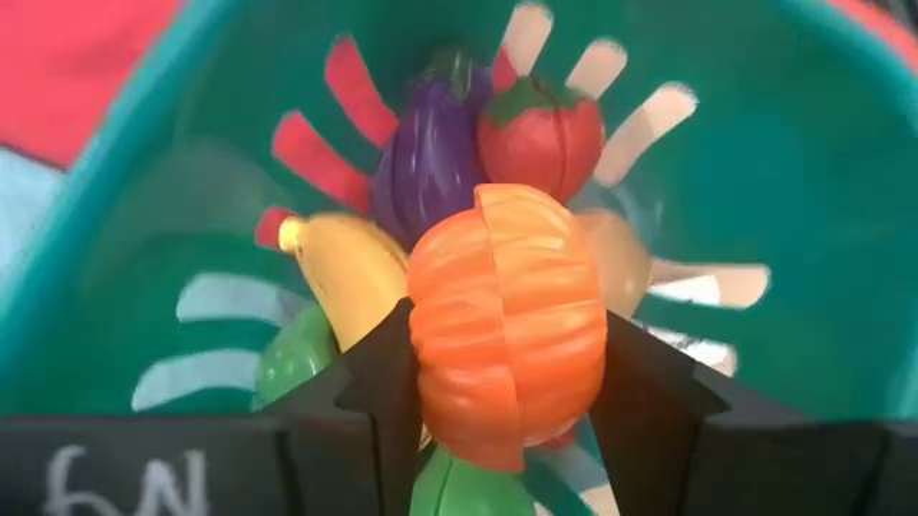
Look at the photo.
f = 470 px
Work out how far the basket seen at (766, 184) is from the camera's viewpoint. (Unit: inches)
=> 5.5 inches
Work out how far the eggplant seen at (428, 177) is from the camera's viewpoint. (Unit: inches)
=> 6.2 inches
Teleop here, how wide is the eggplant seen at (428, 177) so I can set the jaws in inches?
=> 1.3 inches
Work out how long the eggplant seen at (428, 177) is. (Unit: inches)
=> 2.7 inches
